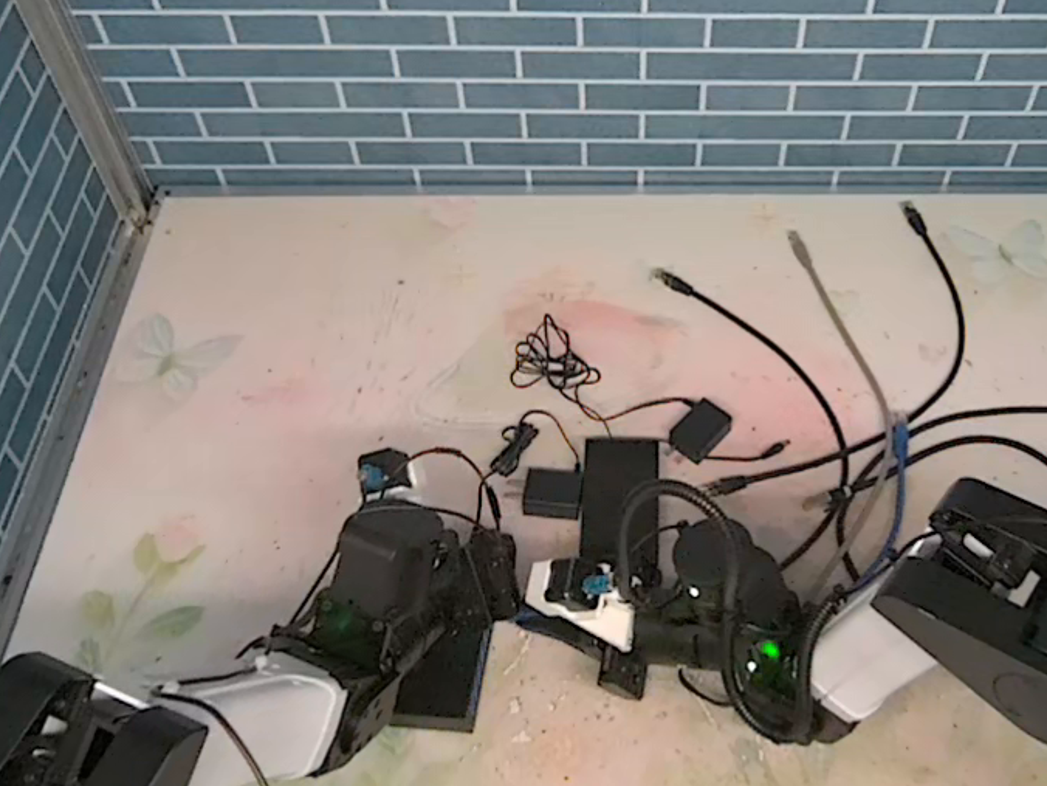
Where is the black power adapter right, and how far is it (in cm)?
(705, 424), 103.6 cm
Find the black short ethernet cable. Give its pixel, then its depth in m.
(668, 279), 1.159 m
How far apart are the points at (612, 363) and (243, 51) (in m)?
0.481
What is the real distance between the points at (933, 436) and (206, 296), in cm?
72.5
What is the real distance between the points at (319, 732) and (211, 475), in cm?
44.3
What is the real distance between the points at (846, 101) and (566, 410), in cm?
43.8
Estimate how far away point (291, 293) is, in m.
1.153
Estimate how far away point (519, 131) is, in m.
1.224
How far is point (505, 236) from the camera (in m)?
1.208
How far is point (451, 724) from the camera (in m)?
0.862
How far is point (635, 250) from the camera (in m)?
1.201
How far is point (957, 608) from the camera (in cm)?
56.8
